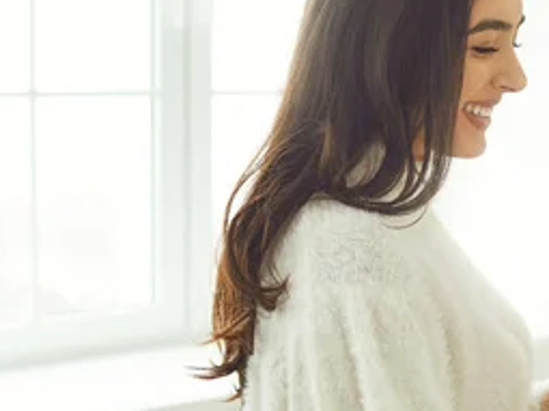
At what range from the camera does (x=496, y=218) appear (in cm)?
327

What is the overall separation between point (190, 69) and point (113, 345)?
66 cm

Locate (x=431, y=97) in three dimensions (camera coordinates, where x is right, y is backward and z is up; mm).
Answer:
(184, -1424, 126)

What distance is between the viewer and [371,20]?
141cm

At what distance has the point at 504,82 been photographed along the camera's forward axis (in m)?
1.53

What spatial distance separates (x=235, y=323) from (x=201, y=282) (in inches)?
58.4

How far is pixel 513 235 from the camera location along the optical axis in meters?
3.21

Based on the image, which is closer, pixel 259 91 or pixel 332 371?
pixel 332 371

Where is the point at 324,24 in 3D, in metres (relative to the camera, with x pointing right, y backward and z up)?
(0.06, -1.44, 0.21)

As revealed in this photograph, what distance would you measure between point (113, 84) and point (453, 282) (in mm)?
1515

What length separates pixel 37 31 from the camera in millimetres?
2727

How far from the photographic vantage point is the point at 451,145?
1.46m

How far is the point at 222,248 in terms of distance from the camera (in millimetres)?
1507

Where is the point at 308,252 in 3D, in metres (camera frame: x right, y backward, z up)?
(0.04, -1.38, -0.05)

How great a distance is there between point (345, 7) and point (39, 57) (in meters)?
1.44

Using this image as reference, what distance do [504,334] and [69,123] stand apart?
1493 millimetres

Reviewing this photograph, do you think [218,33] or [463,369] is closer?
[463,369]

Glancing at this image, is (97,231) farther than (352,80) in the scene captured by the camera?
Yes

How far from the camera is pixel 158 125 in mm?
2887

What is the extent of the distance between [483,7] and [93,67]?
58.3 inches

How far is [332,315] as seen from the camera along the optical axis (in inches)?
53.2
